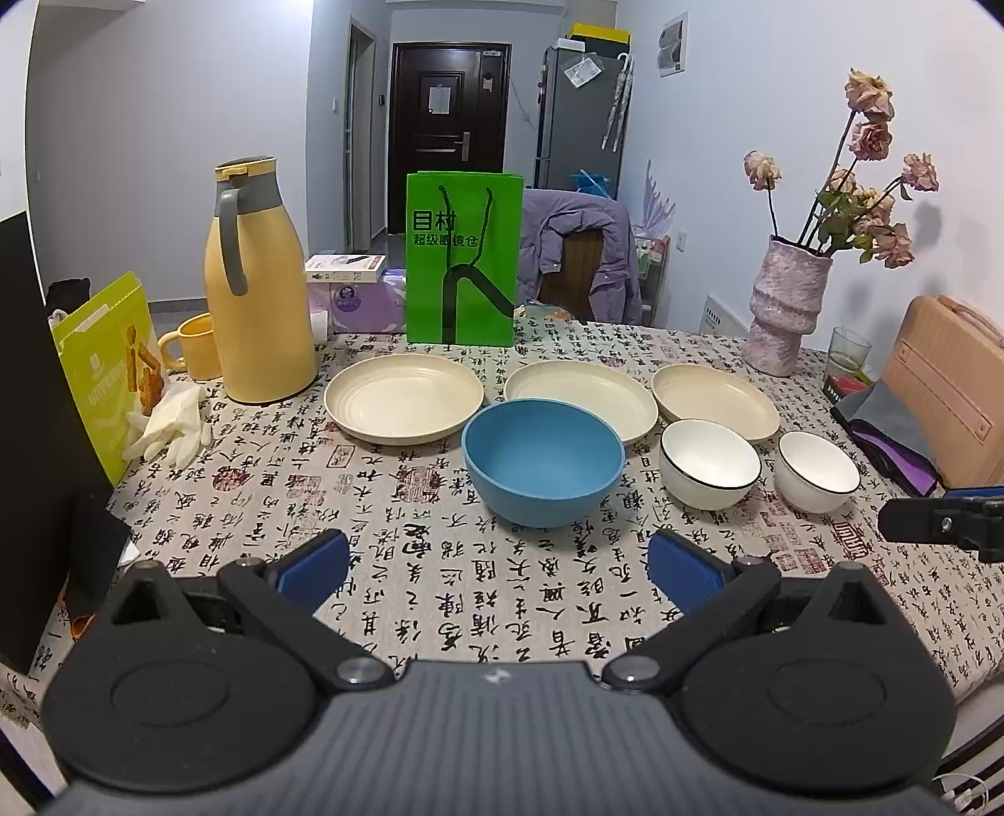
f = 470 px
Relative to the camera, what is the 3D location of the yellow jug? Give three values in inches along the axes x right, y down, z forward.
(-11.6, -6.5, 19.6)

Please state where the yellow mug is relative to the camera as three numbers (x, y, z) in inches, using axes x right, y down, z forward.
(-18.0, -3.5, 24.0)

